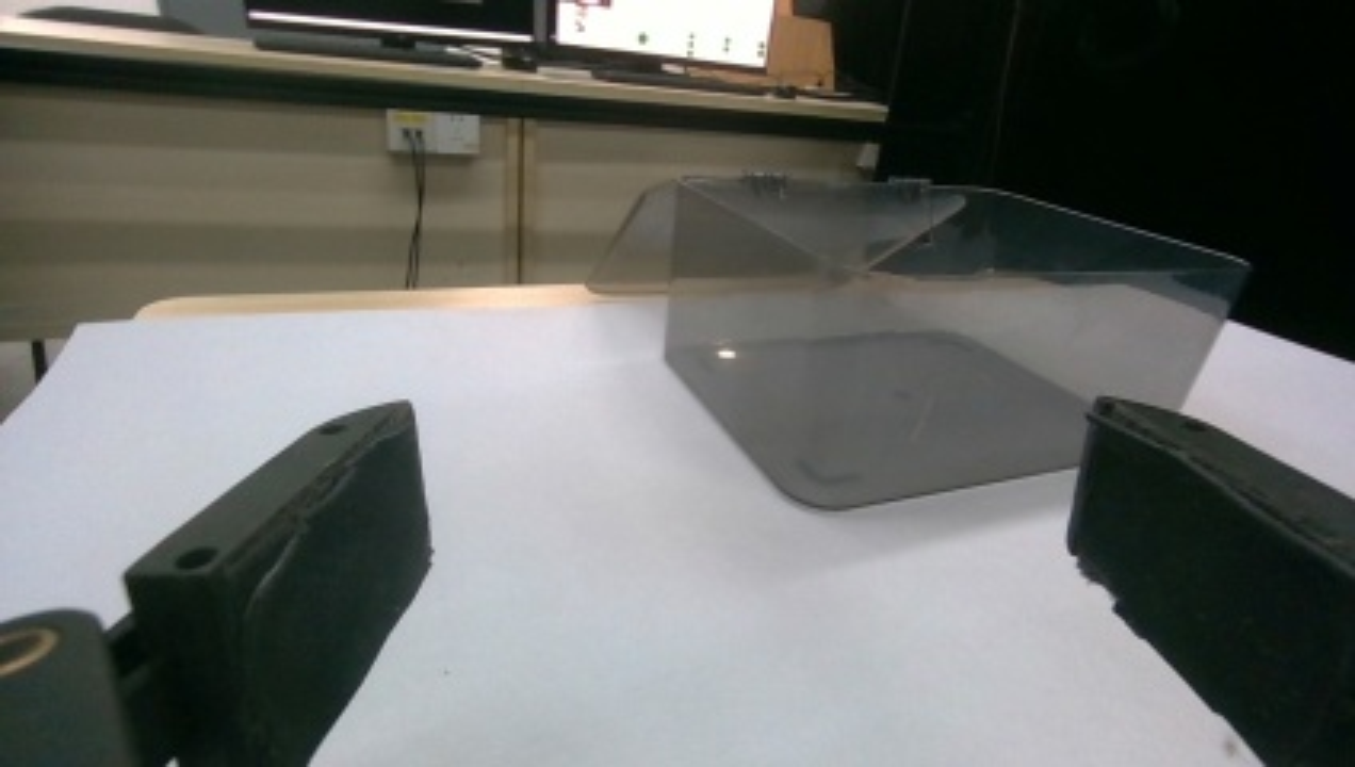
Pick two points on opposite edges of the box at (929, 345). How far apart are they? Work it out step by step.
Real size ≈ 26.2 cm
Endpoints: (665, 340), (1208, 352)
Size in pixels = √((1208 − 665)² + (352 − 340)²) = 543 px
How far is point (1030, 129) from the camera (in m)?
1.40
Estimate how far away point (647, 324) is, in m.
0.43
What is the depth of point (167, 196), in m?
1.22
